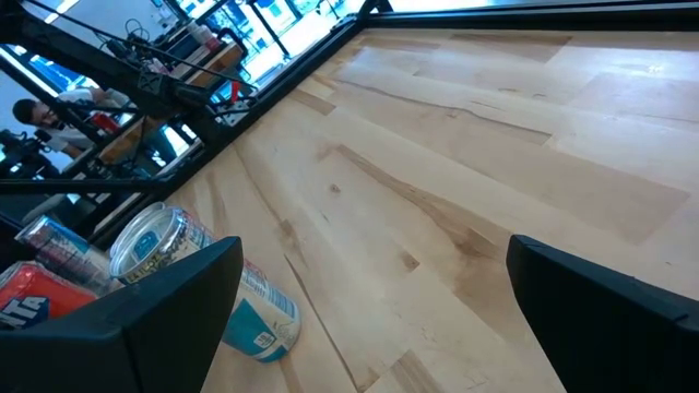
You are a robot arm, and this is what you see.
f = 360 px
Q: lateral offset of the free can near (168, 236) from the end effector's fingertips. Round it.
My estimate is 0.12 m left.
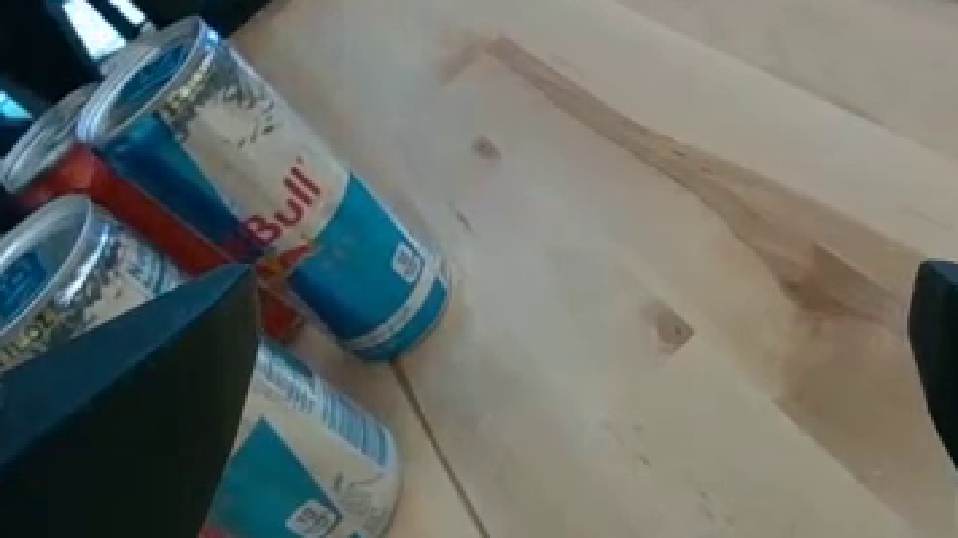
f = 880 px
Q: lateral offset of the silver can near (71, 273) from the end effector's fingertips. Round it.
My estimate is 0.12 m left.
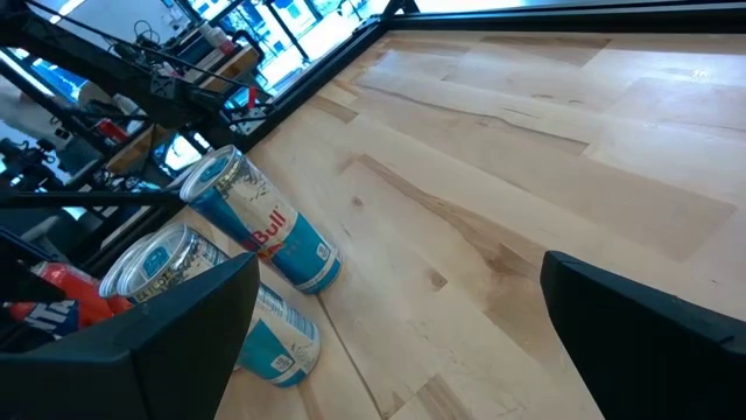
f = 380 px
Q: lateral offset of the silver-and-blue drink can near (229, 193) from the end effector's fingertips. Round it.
My estimate is 0.11 m left.
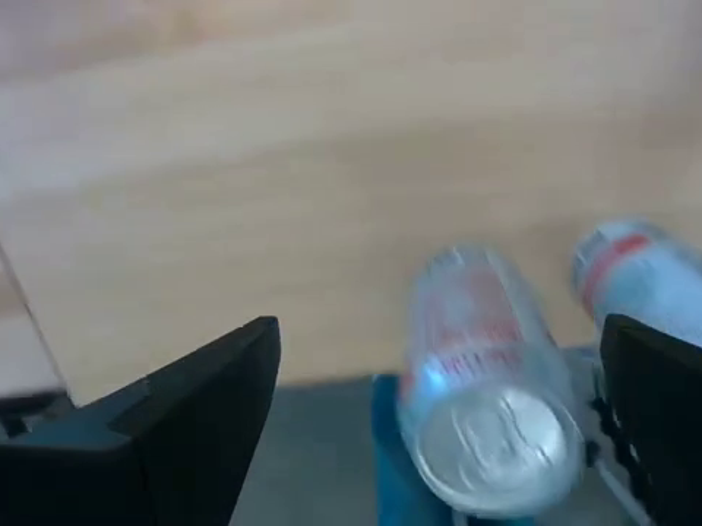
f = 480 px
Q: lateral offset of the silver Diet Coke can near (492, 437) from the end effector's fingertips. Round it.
My estimate is 0.02 m right.
